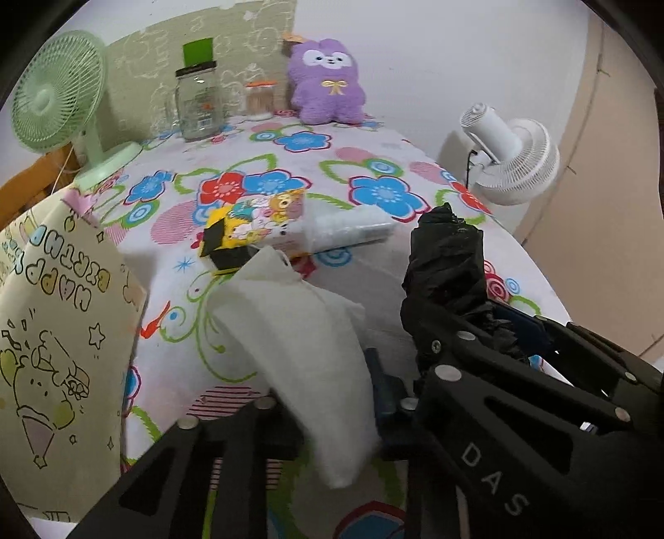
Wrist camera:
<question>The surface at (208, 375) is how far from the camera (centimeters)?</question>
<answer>11.9cm.</answer>
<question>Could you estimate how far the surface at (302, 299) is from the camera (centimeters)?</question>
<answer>10.2cm.</answer>
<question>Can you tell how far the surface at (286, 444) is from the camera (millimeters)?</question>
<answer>67mm.</answer>
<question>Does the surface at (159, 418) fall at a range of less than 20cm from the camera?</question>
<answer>Yes.</answer>
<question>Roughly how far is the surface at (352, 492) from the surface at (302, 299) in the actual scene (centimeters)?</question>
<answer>9.2cm.</answer>
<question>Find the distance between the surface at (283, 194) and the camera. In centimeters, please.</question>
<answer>16.1cm.</answer>
